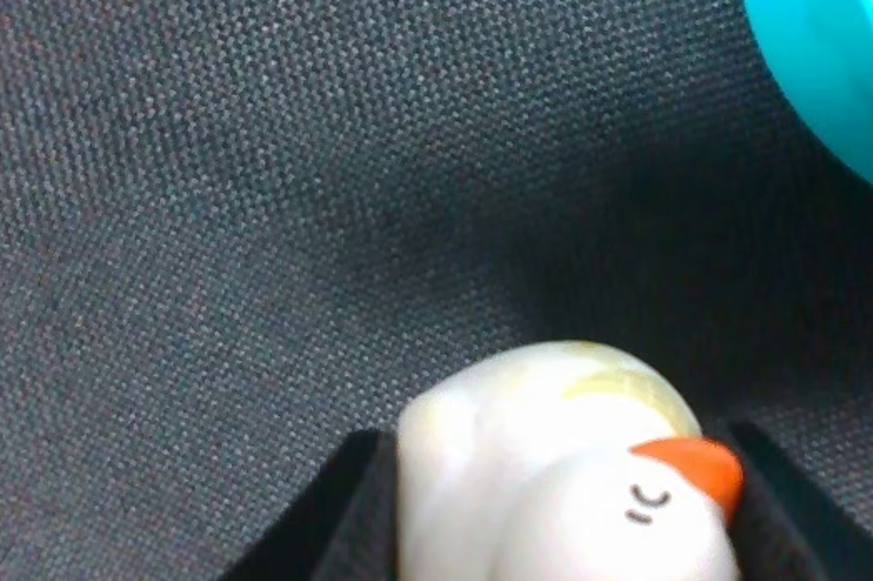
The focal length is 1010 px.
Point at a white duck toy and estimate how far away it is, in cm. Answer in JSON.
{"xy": [565, 500], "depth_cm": 9.8}
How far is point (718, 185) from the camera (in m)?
0.167
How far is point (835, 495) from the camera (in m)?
0.173
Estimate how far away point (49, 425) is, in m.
0.169
